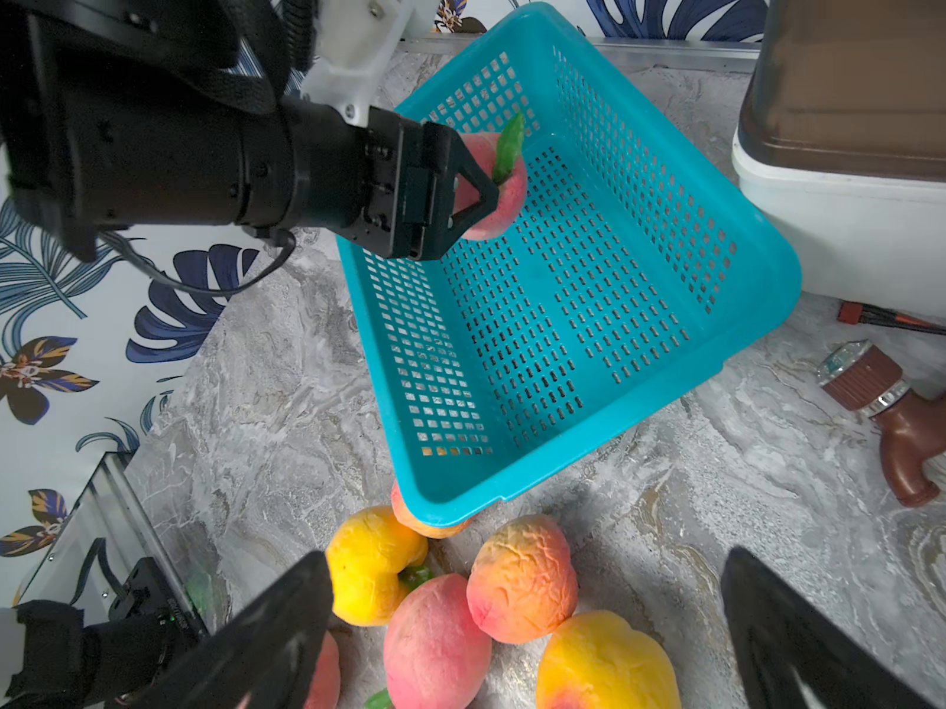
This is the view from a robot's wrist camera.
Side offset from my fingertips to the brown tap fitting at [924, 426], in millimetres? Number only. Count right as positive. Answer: 223
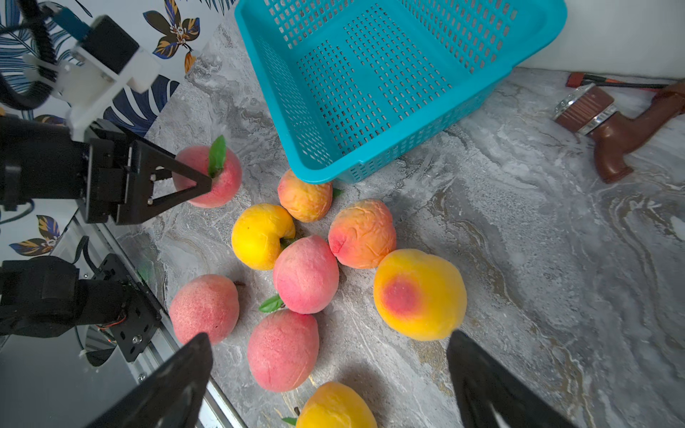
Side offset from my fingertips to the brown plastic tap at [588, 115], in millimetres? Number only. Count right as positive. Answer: 242
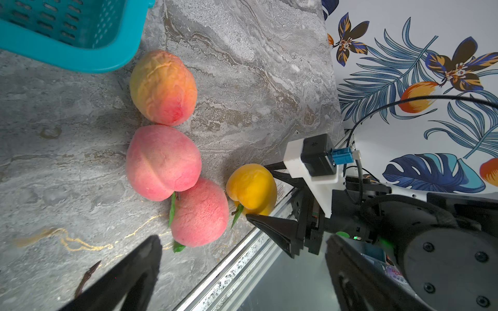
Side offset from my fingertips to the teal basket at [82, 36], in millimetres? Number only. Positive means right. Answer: -168
